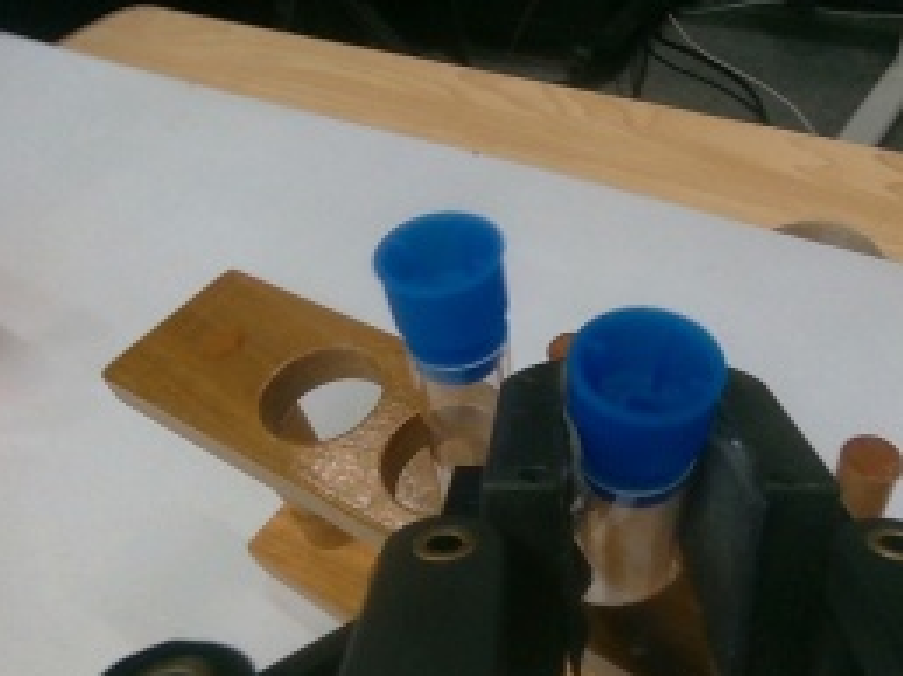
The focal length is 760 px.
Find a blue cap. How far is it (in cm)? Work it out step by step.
Pixel: (435, 260)
Opposite edges: (389, 301), (504, 292)
Apparent span = √((504 − 389)² + (301 − 292)²) = 115 px
Real span ≈ 1.4 cm
Depth = focal length × real span ÷ apparent span = 760 × 1.4 ÷ 115 = 9.3 cm
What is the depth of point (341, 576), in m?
0.19
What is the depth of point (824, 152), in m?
0.35
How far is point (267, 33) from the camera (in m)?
0.51
